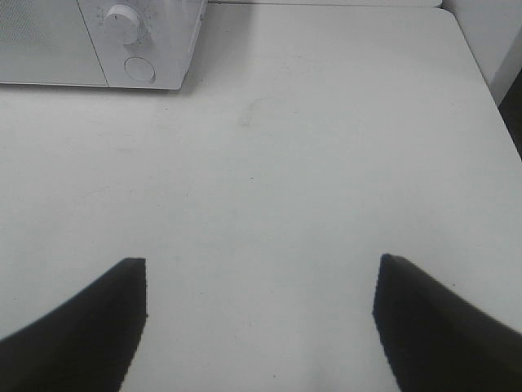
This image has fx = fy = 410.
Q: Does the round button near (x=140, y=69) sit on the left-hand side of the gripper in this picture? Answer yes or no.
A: Yes.
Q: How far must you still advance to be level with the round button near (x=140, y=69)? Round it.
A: 0.41 m.
